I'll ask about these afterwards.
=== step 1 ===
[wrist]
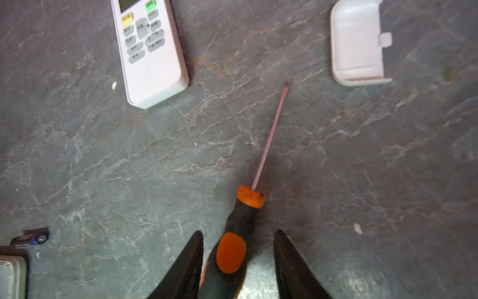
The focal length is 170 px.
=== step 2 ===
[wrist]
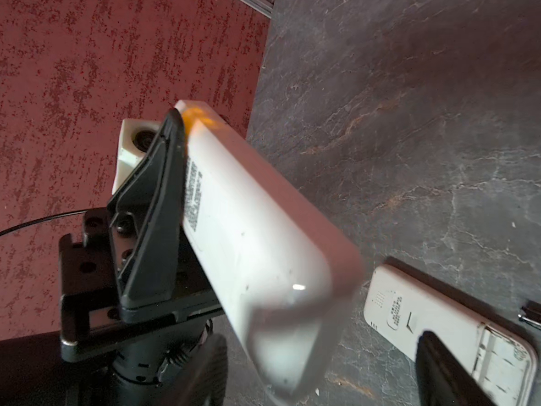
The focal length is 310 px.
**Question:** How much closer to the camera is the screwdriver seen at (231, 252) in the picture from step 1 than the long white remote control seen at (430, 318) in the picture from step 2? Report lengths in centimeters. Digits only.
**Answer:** 14.0

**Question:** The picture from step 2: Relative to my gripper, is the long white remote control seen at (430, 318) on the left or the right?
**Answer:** right

